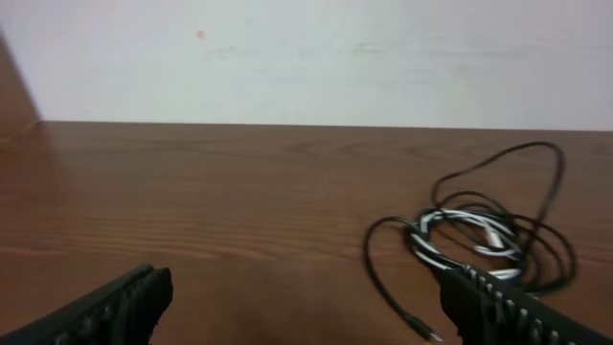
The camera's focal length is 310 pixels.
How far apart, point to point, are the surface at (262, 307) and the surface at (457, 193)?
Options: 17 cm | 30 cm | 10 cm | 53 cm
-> 30 cm
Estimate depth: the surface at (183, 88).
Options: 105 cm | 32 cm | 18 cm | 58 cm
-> 58 cm
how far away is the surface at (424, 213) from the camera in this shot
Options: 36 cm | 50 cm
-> 36 cm
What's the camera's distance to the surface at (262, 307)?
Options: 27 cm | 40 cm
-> 27 cm
